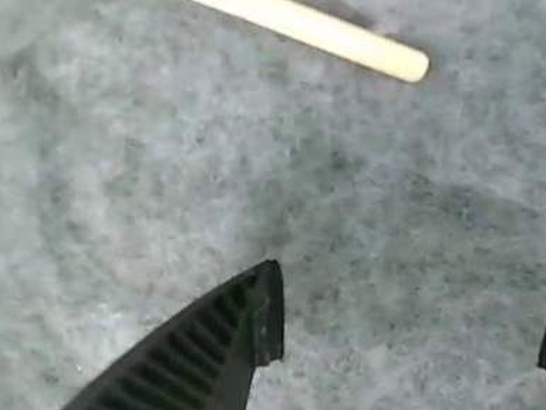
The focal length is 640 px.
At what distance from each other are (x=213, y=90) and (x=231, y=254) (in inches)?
1.25

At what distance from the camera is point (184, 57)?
0.394ft

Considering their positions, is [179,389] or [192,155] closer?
[179,389]

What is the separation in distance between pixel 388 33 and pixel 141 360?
7.1 centimetres

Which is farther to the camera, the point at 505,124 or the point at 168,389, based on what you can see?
the point at 505,124

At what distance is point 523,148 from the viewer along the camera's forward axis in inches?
4.69

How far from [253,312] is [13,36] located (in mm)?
66

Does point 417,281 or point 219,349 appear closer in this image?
point 219,349

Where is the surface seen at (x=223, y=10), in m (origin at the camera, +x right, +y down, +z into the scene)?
(-0.009, -0.035, 0.114)

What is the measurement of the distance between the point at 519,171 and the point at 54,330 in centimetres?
9.6

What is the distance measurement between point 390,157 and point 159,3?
0.051 metres

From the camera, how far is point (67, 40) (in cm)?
12.0

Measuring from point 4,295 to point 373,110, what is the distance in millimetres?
80

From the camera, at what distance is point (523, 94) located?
0.117m

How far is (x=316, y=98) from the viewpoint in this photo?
0.120 m

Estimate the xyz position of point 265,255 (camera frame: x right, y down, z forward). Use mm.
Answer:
(-1, 10, 127)

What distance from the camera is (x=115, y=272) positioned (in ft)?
0.424

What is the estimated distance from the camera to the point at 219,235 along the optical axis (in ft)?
0.416

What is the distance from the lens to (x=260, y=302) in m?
0.111

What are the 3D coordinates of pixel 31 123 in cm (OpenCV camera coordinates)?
(-4.4, -1.5, 12.4)

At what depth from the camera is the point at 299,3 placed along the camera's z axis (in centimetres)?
11.6
